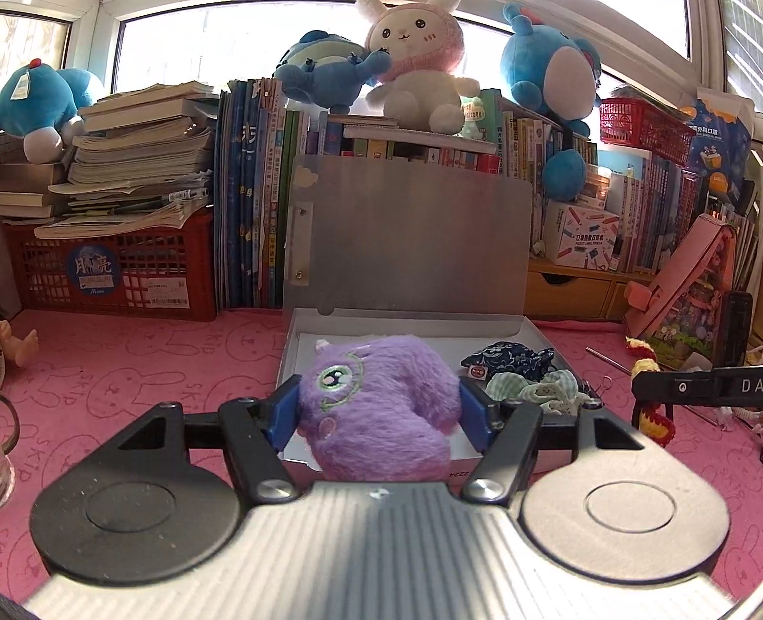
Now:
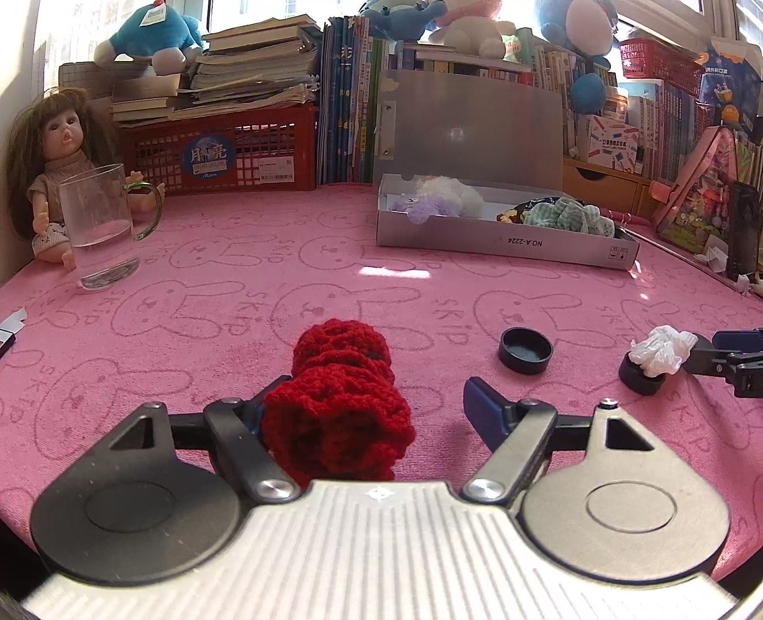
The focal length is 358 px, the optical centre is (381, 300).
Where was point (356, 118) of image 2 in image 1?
[261, 225]
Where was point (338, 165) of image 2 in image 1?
[242, 285]
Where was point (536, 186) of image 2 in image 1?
[490, 312]
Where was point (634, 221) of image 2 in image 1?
[602, 329]
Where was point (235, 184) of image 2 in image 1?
[126, 305]
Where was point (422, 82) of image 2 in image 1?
[349, 174]
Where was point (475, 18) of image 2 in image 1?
[427, 73]
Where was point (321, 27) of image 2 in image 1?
[216, 97]
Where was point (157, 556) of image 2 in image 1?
on the gripper
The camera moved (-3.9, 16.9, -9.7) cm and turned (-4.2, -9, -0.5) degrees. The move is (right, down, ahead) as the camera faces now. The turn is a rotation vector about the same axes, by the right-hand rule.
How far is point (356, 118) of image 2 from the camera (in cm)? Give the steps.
In image 1: (261, 225)
Lens distortion: too large to triangulate
Estimated depth: about 51.8 cm
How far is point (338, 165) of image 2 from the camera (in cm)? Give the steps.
In image 1: (242, 285)
Lens distortion: too large to triangulate
Estimated depth: about 55.5 cm
